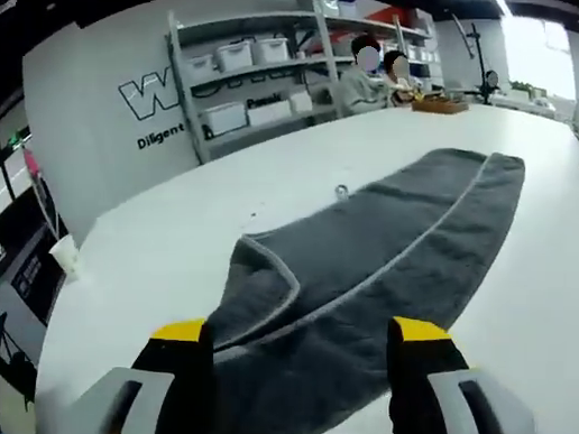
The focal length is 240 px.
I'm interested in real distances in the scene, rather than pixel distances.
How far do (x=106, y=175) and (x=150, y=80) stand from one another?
3.504ft

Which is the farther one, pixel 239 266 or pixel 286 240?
pixel 286 240

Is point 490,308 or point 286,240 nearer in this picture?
point 490,308

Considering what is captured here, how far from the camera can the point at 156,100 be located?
195.1cm

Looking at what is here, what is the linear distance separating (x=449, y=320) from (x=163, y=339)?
0.20m

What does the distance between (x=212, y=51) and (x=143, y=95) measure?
870mm

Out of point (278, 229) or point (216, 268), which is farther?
point (278, 229)

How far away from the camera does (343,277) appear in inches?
9.05

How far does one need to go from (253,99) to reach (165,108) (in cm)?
100.0

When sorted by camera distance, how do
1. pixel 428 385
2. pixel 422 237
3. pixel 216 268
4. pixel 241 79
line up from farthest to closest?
pixel 241 79
pixel 216 268
pixel 422 237
pixel 428 385

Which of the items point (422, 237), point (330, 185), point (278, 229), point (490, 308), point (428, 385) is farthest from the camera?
point (330, 185)

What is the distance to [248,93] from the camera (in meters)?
2.44

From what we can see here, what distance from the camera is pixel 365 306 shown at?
0.19 m

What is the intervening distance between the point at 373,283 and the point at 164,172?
8.292 ft

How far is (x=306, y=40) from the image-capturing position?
2.48m

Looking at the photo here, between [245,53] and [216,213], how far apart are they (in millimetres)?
1875

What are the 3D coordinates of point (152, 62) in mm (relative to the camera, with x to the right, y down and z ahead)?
(-1437, -1587, 1762)

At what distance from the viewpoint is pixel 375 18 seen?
2843 millimetres

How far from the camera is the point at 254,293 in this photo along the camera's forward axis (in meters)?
0.23

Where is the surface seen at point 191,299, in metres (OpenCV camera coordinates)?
(-0.119, 0.100, 0.258)

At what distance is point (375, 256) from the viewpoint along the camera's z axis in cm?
24.5

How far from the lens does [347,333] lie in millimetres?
172

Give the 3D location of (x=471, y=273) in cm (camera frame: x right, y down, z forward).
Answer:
(18.2, 5.7, 18.2)
